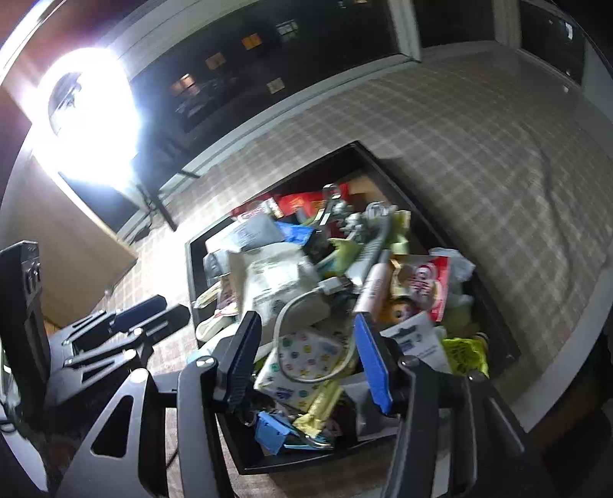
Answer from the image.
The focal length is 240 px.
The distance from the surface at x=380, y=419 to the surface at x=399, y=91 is 62 cm.
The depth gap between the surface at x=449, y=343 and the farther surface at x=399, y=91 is 26 cm.
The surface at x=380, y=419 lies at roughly 17 cm from the camera.
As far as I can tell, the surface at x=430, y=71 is 44 cm from the camera.
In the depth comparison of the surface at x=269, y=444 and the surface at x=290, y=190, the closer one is the surface at x=269, y=444.
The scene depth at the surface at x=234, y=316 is 24 cm.
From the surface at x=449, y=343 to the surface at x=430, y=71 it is 69 cm.
